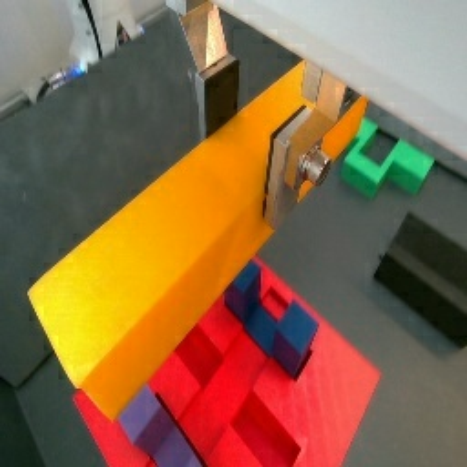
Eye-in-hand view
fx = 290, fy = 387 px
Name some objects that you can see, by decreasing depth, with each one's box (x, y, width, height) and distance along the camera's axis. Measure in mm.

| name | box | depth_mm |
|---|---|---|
| green U-shaped block | [341, 119, 93, 80] | 460 |
| black block | [374, 213, 93, 134] | 401 |
| red board | [75, 261, 304, 206] | 298 |
| purple block | [119, 385, 54, 69] | 234 |

